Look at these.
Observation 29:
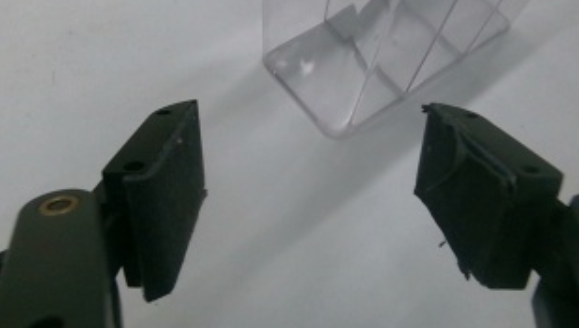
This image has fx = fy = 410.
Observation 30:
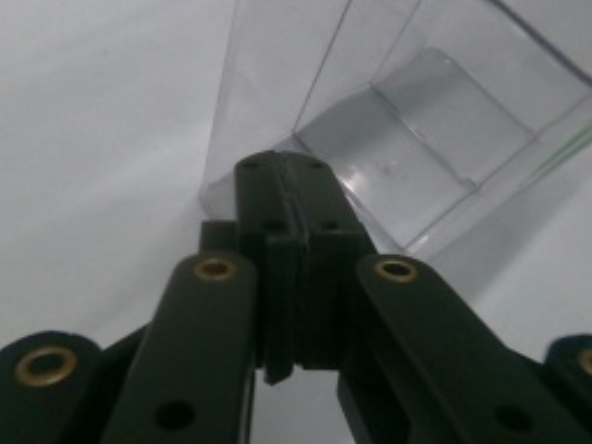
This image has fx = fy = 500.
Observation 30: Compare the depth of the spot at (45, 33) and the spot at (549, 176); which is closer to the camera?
the spot at (45, 33)
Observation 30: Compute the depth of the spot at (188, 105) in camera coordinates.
6.6 in
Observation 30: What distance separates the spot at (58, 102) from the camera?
6.1 in
